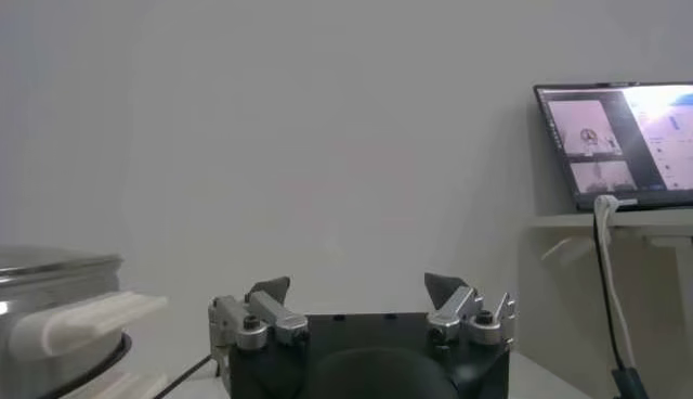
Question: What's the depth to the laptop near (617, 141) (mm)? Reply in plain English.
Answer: The z-distance from the camera to the laptop near (617, 141) is 647 millimeters.

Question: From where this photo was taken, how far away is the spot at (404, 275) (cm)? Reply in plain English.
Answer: The camera sees the spot at (404, 275) at a depth of 64.4 centimeters.

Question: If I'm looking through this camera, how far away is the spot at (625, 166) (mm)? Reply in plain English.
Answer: From the lens, the spot at (625, 166) is about 628 millimeters away.

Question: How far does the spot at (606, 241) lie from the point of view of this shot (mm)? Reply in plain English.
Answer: Measured from the camera, the spot at (606, 241) is 470 millimeters away.

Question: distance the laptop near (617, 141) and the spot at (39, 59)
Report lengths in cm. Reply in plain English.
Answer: The 3D distance between the laptop near (617, 141) and the spot at (39, 59) comes to 101.8 centimeters.

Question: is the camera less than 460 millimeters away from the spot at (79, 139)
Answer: no

